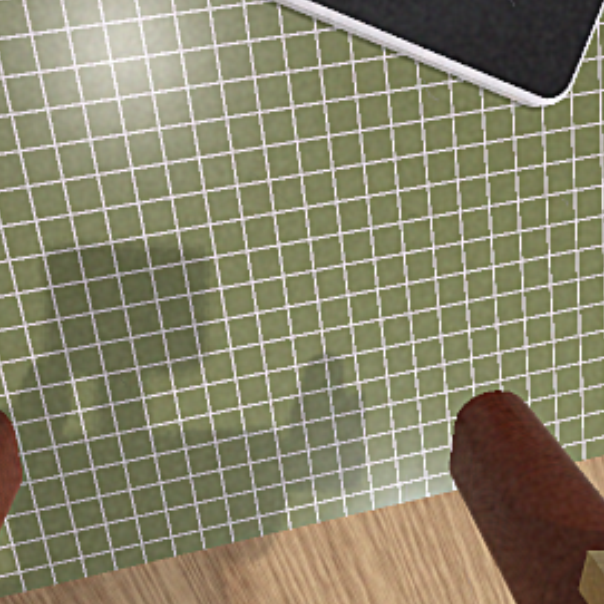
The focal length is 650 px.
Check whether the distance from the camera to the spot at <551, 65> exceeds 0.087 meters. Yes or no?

Yes.

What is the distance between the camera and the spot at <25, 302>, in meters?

0.196 meters.

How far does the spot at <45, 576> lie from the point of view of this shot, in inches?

8.5 inches.

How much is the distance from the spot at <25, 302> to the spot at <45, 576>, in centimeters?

9.8 centimeters.

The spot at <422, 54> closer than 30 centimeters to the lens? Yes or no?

Yes.

